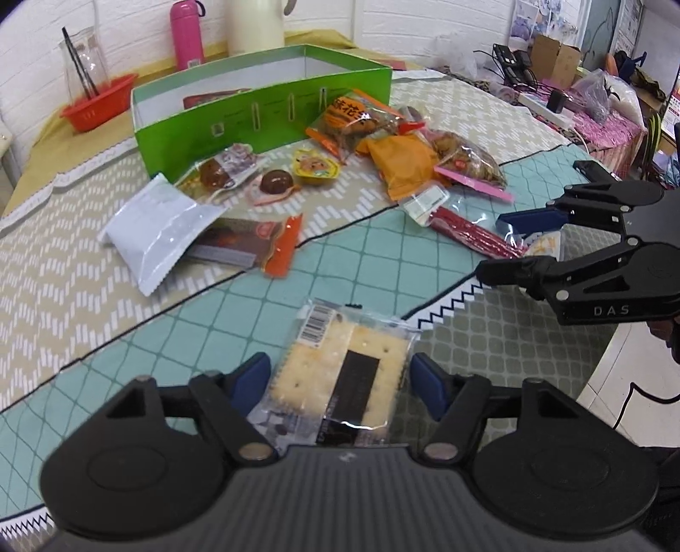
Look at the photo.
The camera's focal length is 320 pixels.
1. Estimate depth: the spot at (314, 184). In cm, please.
Approximately 25.7 centimetres
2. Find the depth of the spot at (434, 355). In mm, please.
Approximately 167 millimetres
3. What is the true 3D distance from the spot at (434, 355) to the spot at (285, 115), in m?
Approximately 0.252 metres
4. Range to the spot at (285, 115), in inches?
Approximately 10.7 inches
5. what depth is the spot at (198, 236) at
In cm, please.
Approximately 20.3 centimetres
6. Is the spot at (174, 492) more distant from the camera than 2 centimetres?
Yes
